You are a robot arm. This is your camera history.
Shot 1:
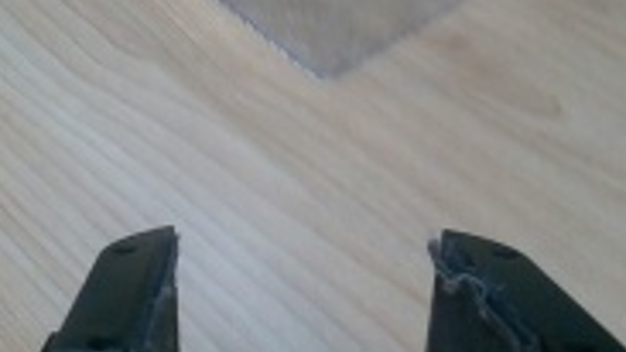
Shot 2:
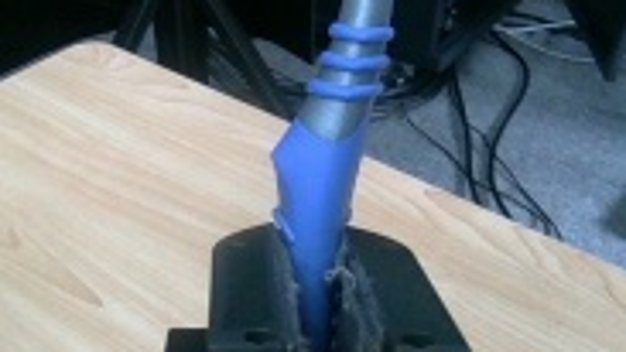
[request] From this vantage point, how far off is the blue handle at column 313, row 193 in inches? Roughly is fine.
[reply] 4 inches
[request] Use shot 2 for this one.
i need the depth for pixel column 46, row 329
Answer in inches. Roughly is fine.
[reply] 14 inches
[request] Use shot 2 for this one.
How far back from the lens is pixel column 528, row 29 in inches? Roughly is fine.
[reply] 80 inches
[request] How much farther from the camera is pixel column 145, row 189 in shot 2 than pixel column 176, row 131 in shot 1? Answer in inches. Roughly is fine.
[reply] 9 inches
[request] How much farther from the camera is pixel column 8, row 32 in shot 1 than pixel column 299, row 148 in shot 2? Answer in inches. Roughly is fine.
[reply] 6 inches
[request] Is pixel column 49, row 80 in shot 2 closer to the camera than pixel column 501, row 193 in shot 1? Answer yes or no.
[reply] no
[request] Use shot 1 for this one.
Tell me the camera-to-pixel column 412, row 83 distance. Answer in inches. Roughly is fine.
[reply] 10 inches
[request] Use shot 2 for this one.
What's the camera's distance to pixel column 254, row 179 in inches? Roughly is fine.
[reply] 18 inches
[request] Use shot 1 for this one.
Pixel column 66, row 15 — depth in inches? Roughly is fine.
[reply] 10 inches
